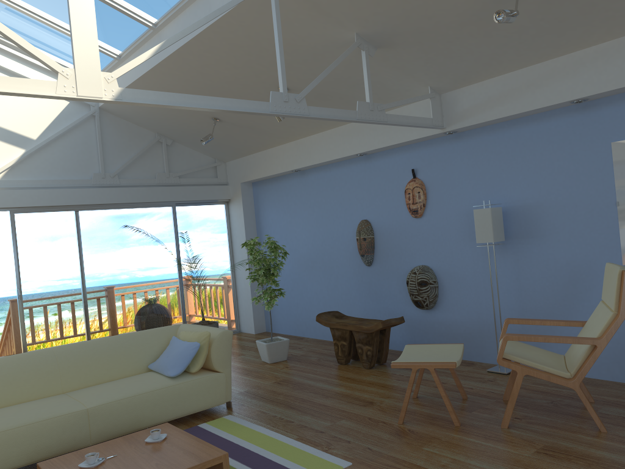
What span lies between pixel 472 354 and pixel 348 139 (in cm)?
262

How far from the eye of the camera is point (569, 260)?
175 inches

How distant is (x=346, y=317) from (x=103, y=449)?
3090mm

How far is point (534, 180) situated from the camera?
15.1ft

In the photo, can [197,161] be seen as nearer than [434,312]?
No

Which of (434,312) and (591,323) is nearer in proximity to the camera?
(591,323)

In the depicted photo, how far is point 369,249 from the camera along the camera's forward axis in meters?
6.11

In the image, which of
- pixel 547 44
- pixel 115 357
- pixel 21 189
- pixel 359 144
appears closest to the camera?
pixel 547 44

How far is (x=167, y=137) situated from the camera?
297 inches

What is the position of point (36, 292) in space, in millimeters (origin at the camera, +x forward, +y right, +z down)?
(6401, -3259, 682)

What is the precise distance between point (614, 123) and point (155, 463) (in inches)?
155

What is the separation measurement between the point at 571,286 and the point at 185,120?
4804 mm

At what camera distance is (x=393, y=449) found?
3.34 meters

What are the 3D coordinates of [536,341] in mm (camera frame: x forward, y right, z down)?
(3418, 1416, 672)

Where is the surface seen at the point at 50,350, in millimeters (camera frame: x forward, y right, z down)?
(4311, -2088, 926)

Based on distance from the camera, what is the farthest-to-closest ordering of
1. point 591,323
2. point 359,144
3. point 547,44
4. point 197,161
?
point 197,161 → point 359,144 → point 547,44 → point 591,323

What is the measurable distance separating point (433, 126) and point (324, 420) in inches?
107

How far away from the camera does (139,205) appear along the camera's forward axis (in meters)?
7.23

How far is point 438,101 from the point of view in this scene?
5017 mm

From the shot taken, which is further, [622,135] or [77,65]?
[622,135]

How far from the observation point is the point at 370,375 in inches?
199

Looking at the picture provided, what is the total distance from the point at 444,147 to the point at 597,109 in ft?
4.75

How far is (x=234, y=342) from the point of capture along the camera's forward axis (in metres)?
7.37
